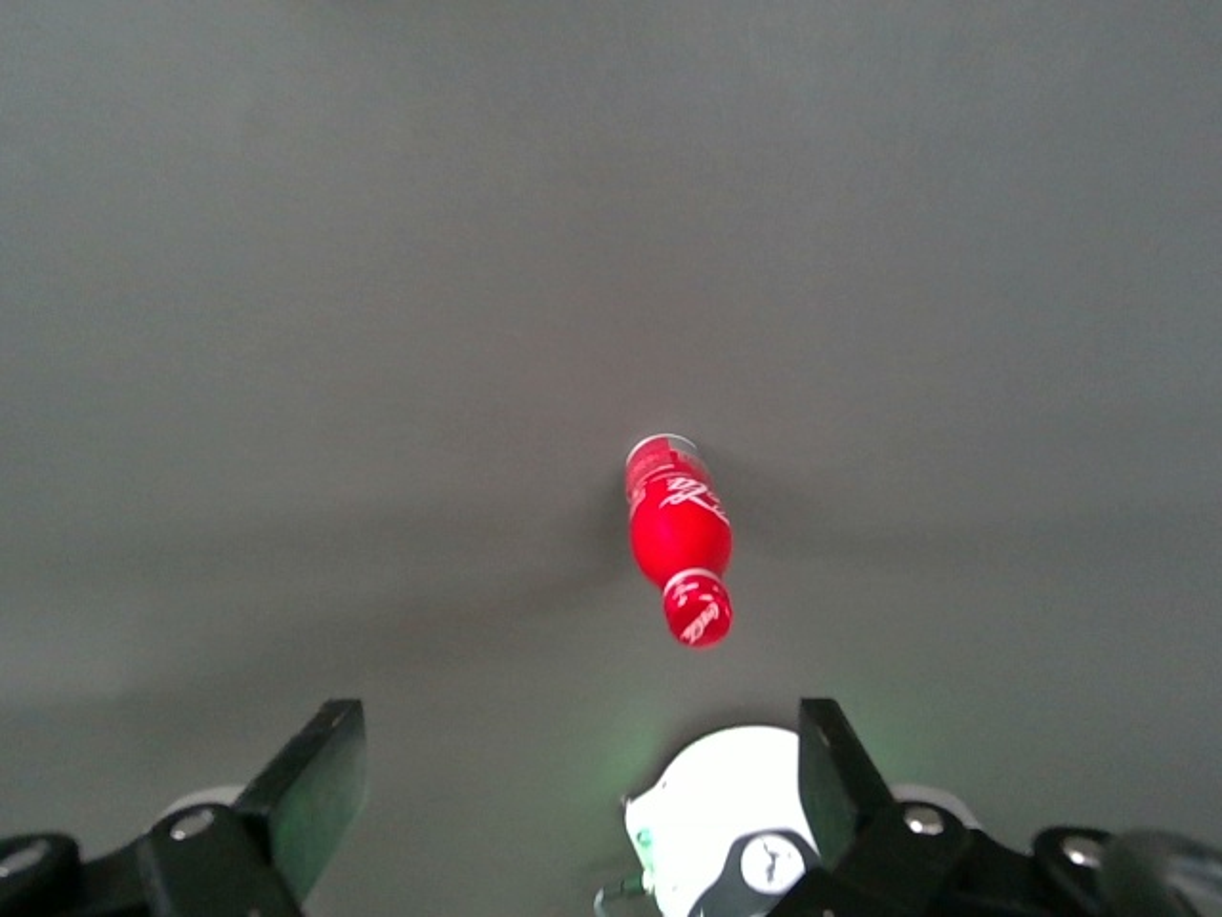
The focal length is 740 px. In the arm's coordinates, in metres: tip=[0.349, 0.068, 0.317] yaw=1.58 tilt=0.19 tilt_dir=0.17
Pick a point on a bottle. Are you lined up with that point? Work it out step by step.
Bottle: at (680, 535)
Going straight down, the gripper lands at: (589, 383)
Error right in the picture ≈ 0.044 m
Error up in the picture ≈ -0.046 m
Picture right, in the arm's axes = (cos(yaw), sin(yaw)) = (cos(1.58), sin(1.58)) = (-0.009, 1.000)
Picture up, in the arm's axes = (-sin(yaw), cos(yaw)) = (-1.000, -0.009)
Move = error right × picture right + error up × picture up = 0.044 × (-0.009, 1.000) + (-0.046) × (-1.000, -0.009) = (0.046, 0.044) m
Goal = tip + move = (0.349, 0.068) + (0.046, 0.044) = (0.395, 0.112) m
Length of the move = √(0.046² + 0.044²) = 0.064 m
Lined up (within 0.02 m)? 0.064 ≥ 0.02, so no
